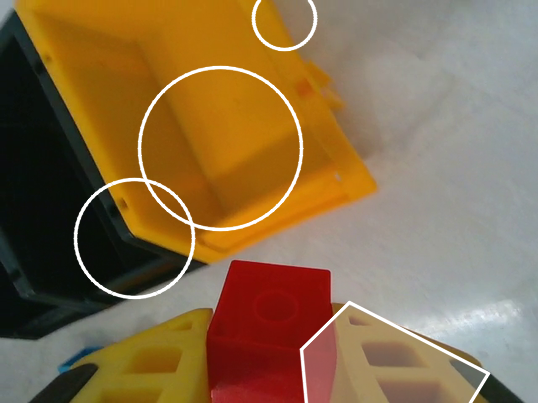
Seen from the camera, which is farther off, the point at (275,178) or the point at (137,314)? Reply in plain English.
The point at (137,314) is deeper.

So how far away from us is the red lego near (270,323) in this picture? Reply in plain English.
Looks like 3.1 inches.

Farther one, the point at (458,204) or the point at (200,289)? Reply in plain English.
Probably the point at (200,289).

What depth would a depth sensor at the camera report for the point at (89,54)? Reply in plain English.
Depth: 7.7 inches.

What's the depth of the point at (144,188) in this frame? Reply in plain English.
7.4 inches from the camera.

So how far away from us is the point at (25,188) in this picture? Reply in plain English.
Estimated at 9.6 inches.

